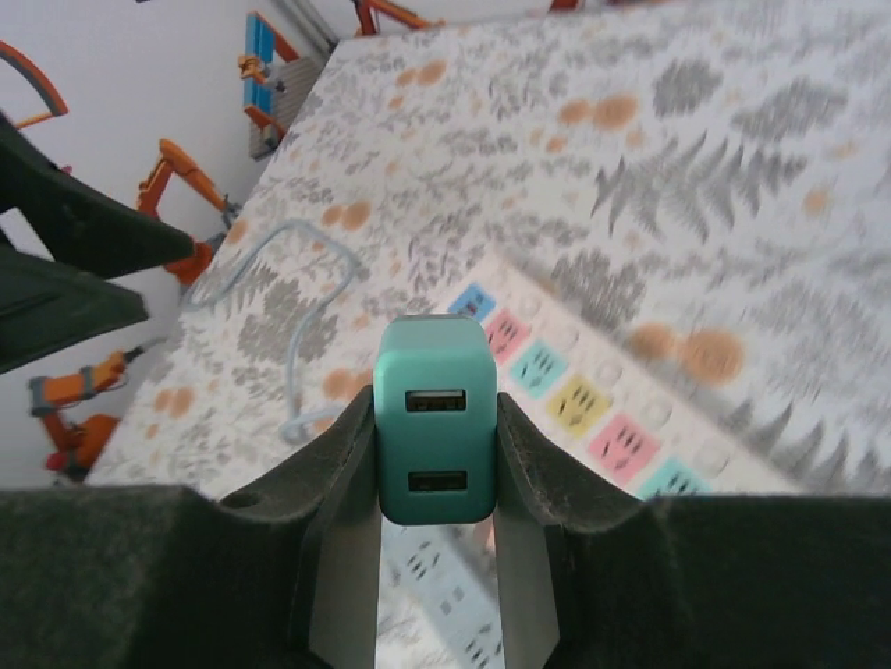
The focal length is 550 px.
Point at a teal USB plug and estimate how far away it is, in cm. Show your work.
Location: (435, 370)
Opposite edges: (376, 420), (496, 420)
Span in the image = 496 − 376 = 120 px
Real span ≈ 2.6 cm
Distance = focal length × real span ÷ span in the image = 550 × 2.6 ÷ 120 = 11.9 cm
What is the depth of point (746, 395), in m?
0.350
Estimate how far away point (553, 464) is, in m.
0.095
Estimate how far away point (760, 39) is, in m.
0.449
